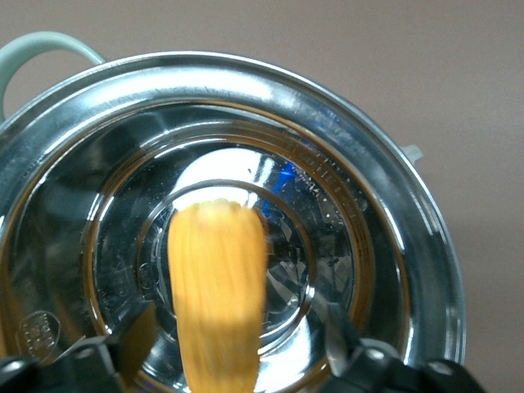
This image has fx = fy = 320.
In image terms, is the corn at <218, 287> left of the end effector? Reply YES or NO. YES
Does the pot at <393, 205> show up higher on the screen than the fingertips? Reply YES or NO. YES
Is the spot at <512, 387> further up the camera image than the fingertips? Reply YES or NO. NO
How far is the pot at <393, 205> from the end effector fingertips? 92 millimeters
